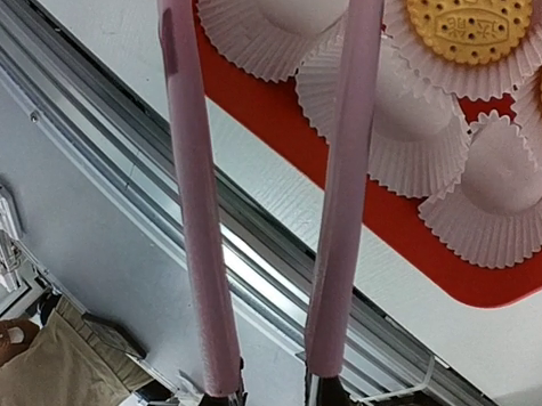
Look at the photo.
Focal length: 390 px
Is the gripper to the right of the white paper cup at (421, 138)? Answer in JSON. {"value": false}
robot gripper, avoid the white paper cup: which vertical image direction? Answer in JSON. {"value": "down"}
